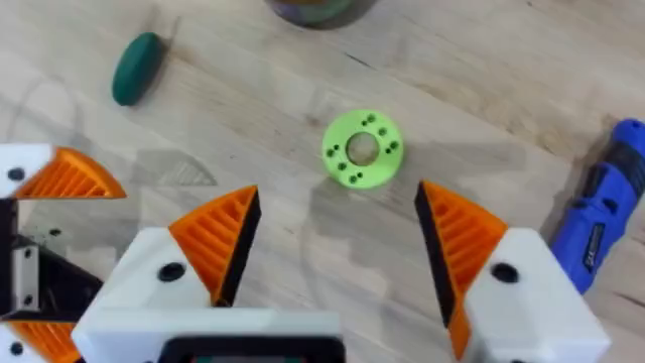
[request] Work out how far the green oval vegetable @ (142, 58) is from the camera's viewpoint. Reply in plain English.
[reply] The green oval vegetable @ (142, 58) is at a depth of 0.415 m.
